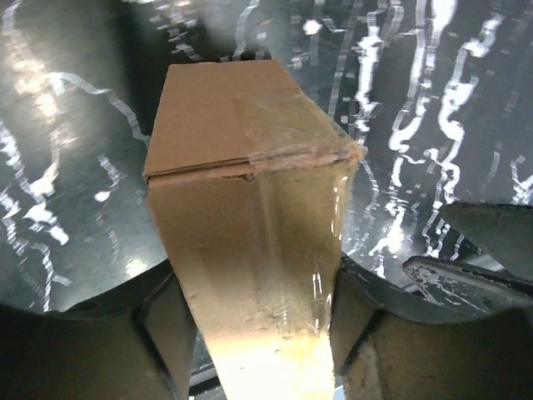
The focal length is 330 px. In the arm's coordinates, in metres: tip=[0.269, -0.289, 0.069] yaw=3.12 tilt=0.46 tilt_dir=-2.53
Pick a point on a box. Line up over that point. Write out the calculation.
Box: at (251, 168)
Spot straight below the gripper: (263, 245)
Offset right in the image: about -0.018 m
Offset up in the image: about 0.062 m
Image right, in the arm's axes = (cos(yaw), sin(yaw)) = (cos(3.12), sin(3.12)) = (-1.000, 0.022)
Image up, in the arm's axes = (-sin(yaw), cos(yaw)) = (-0.022, -1.000)
Move = offset right * image right + offset up * image up = -0.018 * (-1.000, 0.022) + 0.062 * (-0.022, -1.000) = (0.017, -0.062) m
Goal = tip + move = (0.269, -0.289) + (0.017, -0.062) = (0.286, -0.351) m
Distance to move = sqrt(0.017^2 + (-0.062)^2) = 0.064 m
Lined up to begin with (within 0.02 m)? 0.064 >= 0.02, so no
